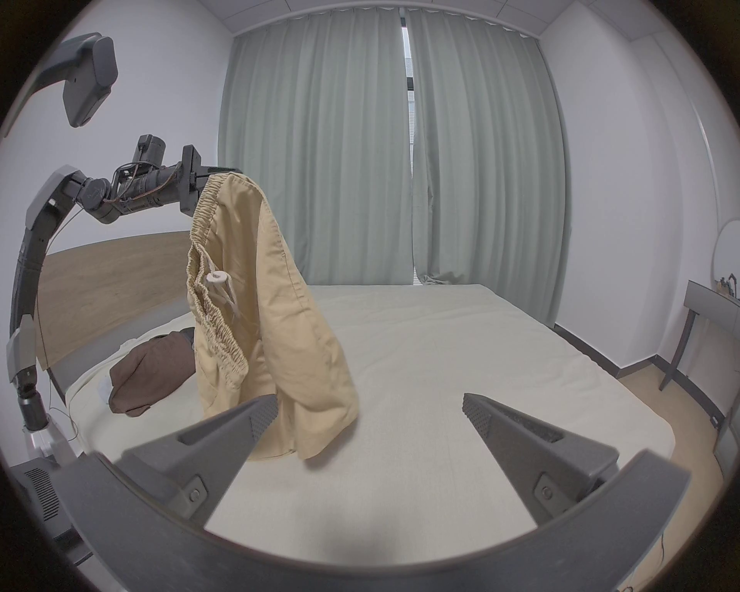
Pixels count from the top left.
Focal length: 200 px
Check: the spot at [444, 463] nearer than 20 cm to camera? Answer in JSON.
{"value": false}

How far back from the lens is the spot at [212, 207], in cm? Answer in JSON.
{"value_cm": 23.2}

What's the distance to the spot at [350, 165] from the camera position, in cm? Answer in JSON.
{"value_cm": 121.6}

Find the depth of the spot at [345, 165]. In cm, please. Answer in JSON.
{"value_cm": 121.4}

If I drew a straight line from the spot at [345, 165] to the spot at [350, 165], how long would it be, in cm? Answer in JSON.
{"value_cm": 3.7}

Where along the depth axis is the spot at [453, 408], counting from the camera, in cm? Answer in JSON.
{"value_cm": 38.8}

